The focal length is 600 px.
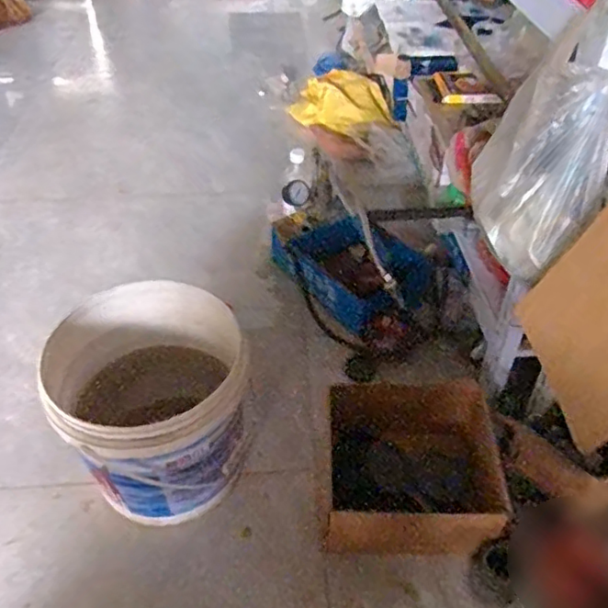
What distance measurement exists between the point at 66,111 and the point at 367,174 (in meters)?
0.954

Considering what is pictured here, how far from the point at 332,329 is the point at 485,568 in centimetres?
47.0

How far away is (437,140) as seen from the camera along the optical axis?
1.302m

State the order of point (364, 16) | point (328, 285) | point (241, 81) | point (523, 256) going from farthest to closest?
point (241, 81)
point (364, 16)
point (328, 285)
point (523, 256)

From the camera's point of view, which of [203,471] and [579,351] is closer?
[579,351]

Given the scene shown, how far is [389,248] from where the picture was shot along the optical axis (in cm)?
112.8

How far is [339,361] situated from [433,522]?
328 mm

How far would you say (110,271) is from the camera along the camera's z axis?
124.9 cm

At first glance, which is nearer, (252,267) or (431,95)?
(252,267)

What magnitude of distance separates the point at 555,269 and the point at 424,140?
76.2 centimetres

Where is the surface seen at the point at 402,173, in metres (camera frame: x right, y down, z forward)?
(0.248, -0.329, 1.498)

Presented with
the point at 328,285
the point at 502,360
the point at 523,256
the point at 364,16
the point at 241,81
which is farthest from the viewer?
the point at 241,81

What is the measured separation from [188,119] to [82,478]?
1.352 m

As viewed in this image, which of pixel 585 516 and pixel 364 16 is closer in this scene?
pixel 585 516

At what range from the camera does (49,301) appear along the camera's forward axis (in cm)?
120.3

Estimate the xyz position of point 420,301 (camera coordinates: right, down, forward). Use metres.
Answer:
(0.213, -0.004, 1.093)

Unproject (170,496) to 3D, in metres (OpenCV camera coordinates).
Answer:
(-0.177, 0.256, 0.791)

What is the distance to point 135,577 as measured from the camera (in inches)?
32.02

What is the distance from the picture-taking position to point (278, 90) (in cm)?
189.3

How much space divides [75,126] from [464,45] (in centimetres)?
109.6

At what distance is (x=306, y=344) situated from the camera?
42.60 inches

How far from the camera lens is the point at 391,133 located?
1.545 m

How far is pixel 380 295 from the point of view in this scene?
3.623ft
